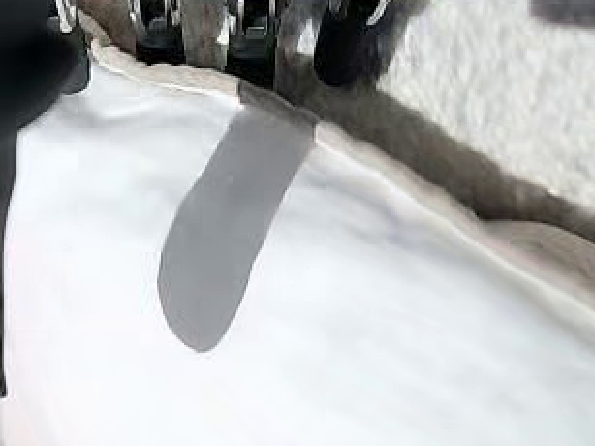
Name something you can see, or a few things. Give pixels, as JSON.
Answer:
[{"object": "white duvet", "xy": [396, 415]}]

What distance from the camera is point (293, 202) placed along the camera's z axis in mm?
159

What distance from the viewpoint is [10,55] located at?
5.5 centimetres

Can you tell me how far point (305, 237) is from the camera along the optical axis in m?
0.158

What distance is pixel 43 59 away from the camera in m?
0.058

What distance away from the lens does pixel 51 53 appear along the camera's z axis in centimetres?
5.9
